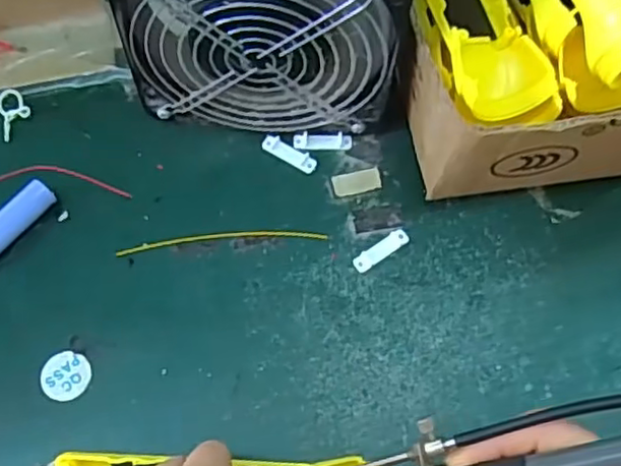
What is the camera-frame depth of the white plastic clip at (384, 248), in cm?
40.0
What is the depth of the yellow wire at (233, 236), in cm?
40.6
